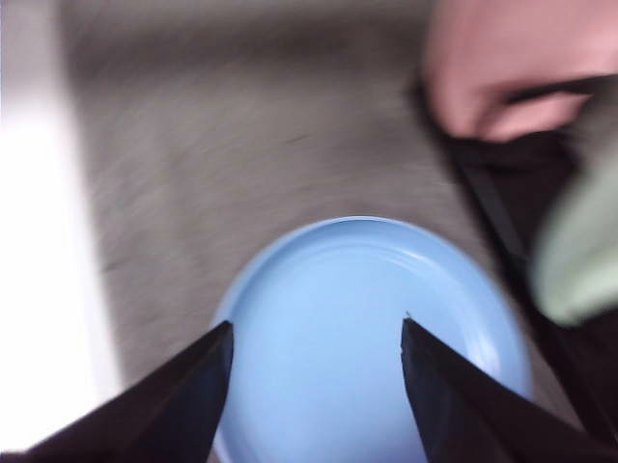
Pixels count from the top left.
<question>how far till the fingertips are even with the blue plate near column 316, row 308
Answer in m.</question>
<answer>Around 0.140 m to go.</answer>
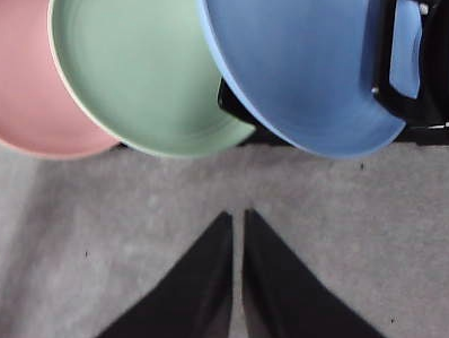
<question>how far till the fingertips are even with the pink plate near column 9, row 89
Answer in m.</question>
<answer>Around 0.358 m to go.</answer>
